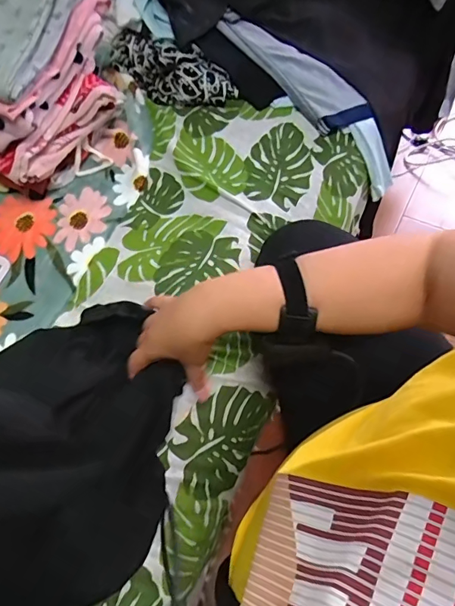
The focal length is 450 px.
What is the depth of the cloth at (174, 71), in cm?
78.4
